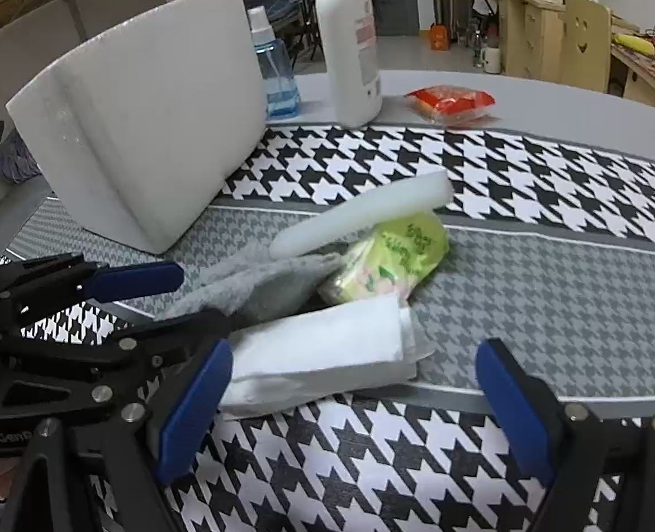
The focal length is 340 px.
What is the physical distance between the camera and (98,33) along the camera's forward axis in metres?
1.709

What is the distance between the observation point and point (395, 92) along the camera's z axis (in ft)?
1.126

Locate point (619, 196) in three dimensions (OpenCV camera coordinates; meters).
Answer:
(0.222, -0.050, 0.187)

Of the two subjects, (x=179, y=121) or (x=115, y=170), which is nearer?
(x=115, y=170)

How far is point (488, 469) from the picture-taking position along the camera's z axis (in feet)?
0.368

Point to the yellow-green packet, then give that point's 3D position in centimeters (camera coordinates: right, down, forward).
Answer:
(398,259), at (3.5, -0.3, 16.6)

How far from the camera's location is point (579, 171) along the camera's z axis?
0.212 m

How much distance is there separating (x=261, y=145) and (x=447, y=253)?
0.700ft

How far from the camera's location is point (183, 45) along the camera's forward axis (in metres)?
0.186

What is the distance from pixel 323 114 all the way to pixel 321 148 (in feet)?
0.239

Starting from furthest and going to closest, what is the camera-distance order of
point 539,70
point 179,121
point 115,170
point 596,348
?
point 539,70
point 179,121
point 115,170
point 596,348

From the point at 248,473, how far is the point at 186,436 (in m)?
0.074

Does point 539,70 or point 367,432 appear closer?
point 367,432

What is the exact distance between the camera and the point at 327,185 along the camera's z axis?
249 millimetres

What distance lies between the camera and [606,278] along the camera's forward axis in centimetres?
15.2

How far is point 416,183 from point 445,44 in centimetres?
321.9

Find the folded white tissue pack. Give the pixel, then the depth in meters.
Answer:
[319,359], 0.125 meters

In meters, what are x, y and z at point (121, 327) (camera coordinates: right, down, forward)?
(-0.139, 0.043, 0.199)

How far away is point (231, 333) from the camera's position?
151mm
